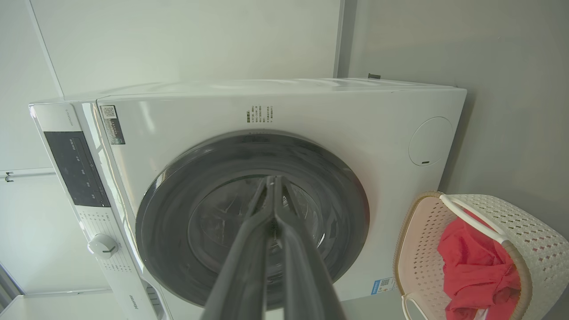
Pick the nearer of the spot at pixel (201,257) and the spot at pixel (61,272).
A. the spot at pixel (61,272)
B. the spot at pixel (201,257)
B. the spot at pixel (201,257)
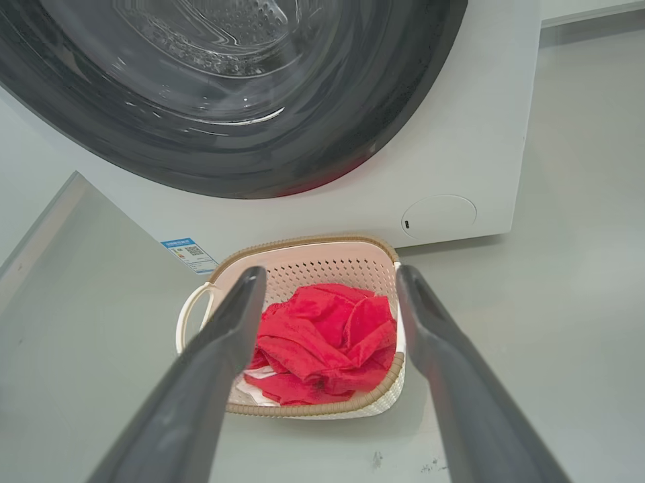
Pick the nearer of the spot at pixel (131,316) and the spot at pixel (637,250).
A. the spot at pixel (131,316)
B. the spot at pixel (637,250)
B. the spot at pixel (637,250)
